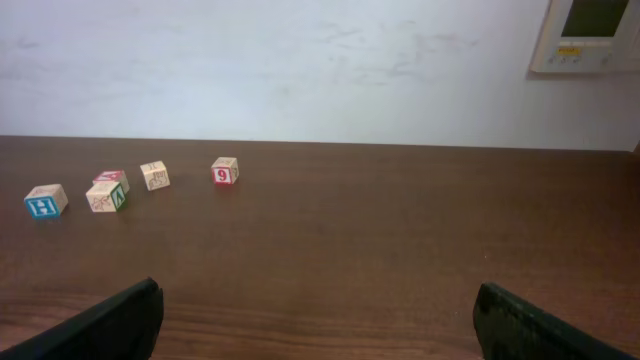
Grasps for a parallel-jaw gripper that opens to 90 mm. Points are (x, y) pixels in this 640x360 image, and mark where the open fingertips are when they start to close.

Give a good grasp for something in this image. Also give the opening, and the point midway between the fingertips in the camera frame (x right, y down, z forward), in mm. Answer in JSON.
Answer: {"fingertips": [[210, 174], [242, 177]], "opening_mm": 51, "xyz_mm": [-138, -5, 496]}

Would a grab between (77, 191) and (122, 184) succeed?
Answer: No

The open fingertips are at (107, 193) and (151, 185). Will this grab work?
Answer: No

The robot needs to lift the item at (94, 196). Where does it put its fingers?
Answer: [[80, 201], [139, 198]]

